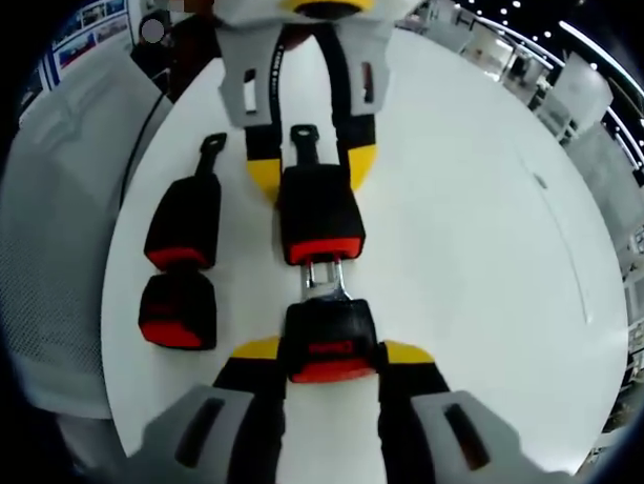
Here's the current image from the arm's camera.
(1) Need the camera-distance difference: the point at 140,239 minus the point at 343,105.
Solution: 0.034 metres
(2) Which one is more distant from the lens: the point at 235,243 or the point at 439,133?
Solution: the point at 439,133
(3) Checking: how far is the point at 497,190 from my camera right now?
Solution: 0.204 metres
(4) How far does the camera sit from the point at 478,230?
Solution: 0.174 metres
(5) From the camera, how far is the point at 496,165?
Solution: 0.228 metres
